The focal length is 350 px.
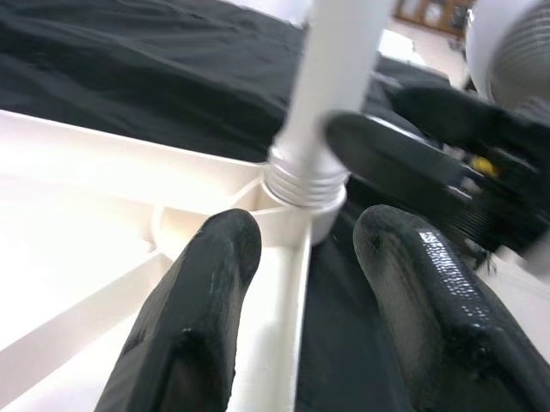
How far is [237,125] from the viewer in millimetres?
301

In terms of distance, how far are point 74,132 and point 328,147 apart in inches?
6.62

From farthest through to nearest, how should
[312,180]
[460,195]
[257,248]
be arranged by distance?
1. [312,180]
2. [460,195]
3. [257,248]

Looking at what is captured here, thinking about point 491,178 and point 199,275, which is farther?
point 491,178

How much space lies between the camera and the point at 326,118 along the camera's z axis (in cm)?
17.3

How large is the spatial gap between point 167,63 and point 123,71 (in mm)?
40

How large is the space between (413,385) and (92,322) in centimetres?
14.2

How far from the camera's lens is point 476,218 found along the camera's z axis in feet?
0.449

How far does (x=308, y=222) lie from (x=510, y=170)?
110mm

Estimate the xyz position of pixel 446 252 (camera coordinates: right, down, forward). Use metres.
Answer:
(0.032, 0.009, 0.068)

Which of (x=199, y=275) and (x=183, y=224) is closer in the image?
(x=199, y=275)

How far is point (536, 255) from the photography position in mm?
133

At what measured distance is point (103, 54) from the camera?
324 millimetres

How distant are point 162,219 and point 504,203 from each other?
174mm

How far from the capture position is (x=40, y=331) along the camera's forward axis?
133 mm

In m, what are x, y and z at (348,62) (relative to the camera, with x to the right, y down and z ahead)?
(0.031, -0.066, 0.162)

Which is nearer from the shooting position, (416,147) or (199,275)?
(199,275)

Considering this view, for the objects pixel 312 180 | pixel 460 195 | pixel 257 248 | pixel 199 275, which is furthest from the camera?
pixel 312 180

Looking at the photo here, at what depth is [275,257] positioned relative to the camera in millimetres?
213

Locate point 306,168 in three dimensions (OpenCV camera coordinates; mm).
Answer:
(14, -20, 196)

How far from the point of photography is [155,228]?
0.660 ft

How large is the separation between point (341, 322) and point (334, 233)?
0.227ft

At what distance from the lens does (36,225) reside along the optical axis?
0.655 ft
